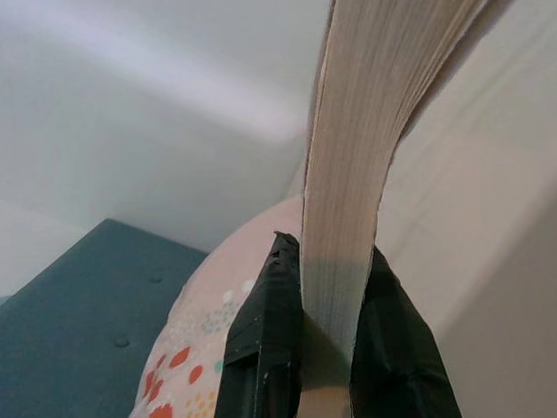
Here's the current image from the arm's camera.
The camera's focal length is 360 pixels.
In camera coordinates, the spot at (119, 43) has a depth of 0.85 meters.
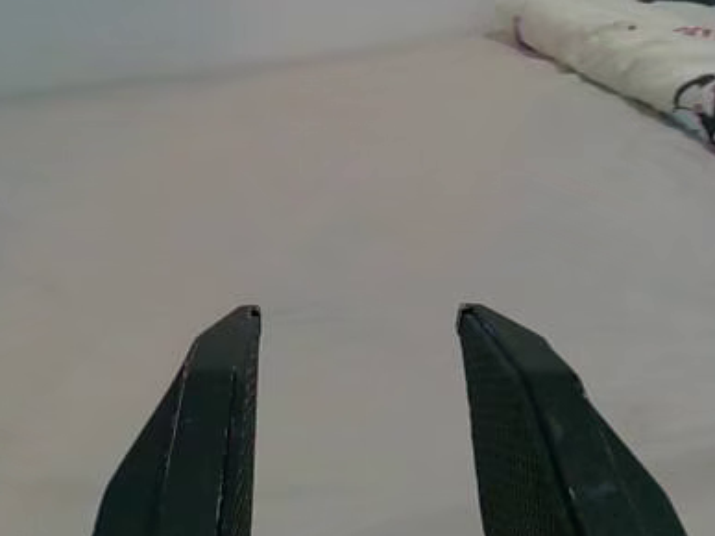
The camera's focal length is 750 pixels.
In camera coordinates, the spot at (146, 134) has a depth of 0.79 meters.
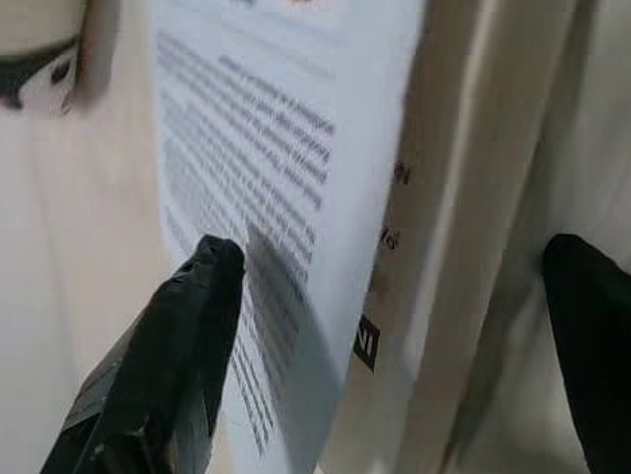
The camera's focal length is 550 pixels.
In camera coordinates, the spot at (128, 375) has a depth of 0.07 meters.
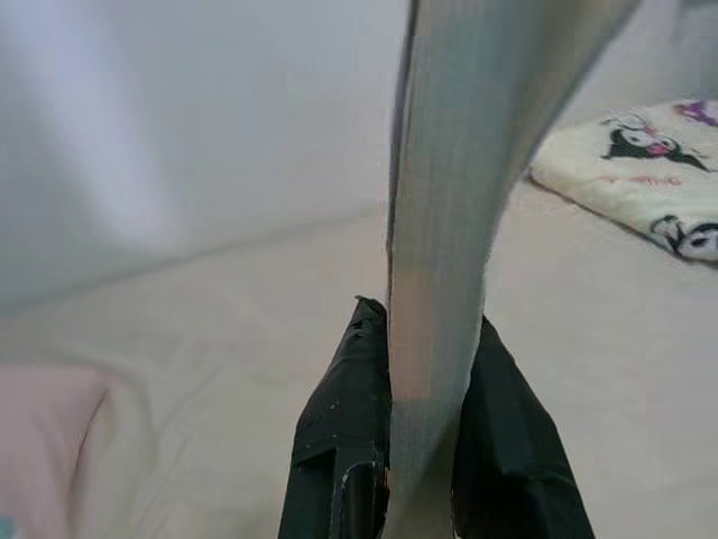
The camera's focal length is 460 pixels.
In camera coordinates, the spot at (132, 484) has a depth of 0.52 meters.
